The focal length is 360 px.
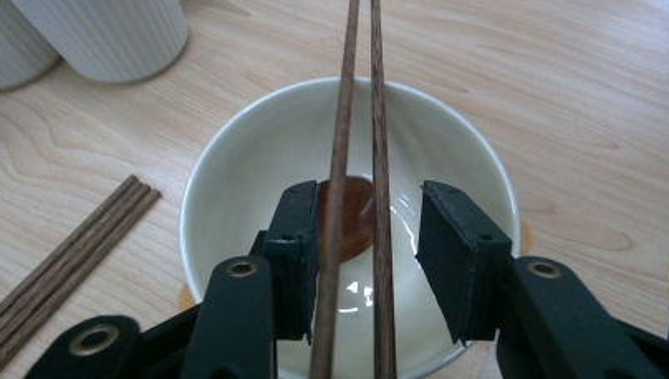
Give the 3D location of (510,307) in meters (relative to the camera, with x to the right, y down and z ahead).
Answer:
(0.034, 0.023, 0.069)

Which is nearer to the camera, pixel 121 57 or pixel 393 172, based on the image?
pixel 393 172

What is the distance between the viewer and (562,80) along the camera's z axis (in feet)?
0.804

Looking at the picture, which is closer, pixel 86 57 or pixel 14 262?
pixel 14 262

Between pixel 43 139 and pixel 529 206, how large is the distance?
0.299 metres

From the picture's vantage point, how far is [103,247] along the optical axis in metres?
0.192

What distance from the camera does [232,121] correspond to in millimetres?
145

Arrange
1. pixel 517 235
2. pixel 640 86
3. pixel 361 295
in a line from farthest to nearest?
pixel 640 86, pixel 361 295, pixel 517 235

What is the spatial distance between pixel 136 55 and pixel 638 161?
12.59 inches

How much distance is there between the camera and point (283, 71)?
0.252 meters

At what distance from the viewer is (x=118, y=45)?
0.718 ft

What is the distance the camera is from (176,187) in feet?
0.693

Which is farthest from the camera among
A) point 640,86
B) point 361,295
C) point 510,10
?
point 510,10

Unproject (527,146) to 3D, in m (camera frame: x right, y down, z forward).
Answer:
(0.120, -0.027, 0.221)

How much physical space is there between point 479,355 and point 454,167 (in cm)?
9.0

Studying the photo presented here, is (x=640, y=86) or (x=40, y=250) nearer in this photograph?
(x=40, y=250)

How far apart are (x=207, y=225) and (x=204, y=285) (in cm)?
2.6

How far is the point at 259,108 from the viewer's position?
150 mm

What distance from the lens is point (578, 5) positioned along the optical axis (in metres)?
0.280

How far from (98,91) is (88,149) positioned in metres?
0.049

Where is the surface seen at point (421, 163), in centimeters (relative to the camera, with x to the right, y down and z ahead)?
(4.1, -1.3, 16.9)

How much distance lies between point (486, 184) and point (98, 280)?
19.4cm

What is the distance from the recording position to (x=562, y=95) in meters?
0.239
